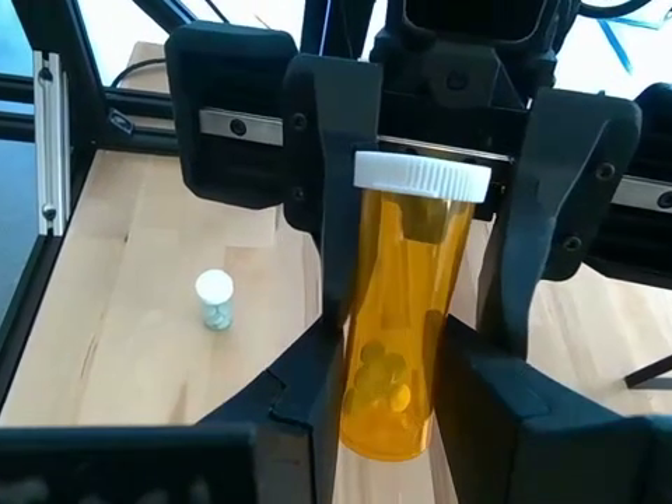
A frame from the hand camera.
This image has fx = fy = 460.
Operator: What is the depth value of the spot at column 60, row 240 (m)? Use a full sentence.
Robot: From the viewpoint of this photo, the spot at column 60, row 240 is 0.400 meters away.
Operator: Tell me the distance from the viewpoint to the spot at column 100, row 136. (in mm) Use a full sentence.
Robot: The spot at column 100, row 136 lies at roughly 450 millimeters from the camera.
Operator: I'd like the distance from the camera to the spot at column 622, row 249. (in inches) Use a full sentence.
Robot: The depth of the spot at column 622, row 249 is 5.9 inches.
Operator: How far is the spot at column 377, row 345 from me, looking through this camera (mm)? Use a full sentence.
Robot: The estimated depth of the spot at column 377, row 345 from the camera is 95 millimeters.
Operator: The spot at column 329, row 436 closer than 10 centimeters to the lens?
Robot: Yes
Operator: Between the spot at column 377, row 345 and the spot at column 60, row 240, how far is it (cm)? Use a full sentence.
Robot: The vector from the spot at column 60, row 240 to the spot at column 377, row 345 has a length of 39.6 centimeters.
